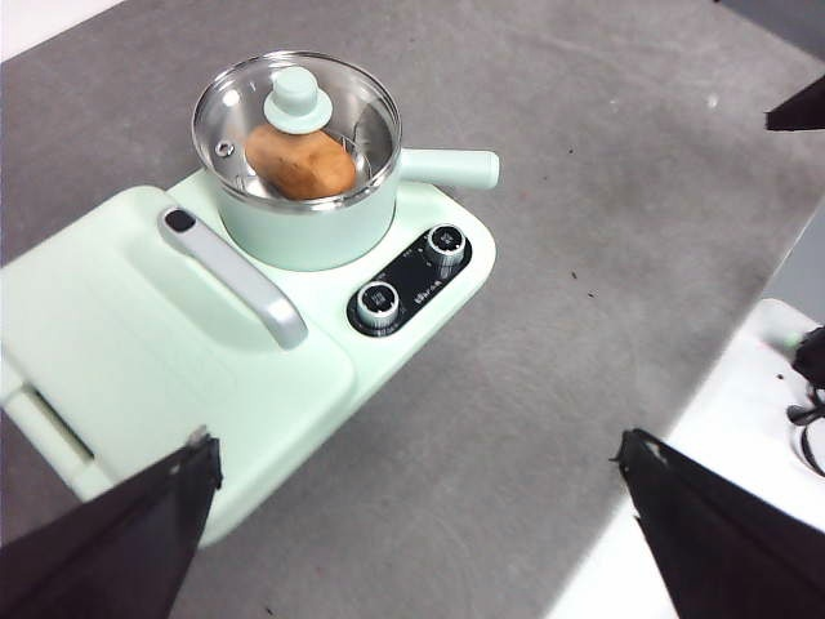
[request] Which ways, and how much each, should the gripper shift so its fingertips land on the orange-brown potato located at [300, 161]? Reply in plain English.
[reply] Go 3.6 inches left, 0.8 inches up and 13.7 inches forward.
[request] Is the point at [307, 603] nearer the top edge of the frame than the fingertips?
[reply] No.
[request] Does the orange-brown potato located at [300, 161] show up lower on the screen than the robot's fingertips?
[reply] No.
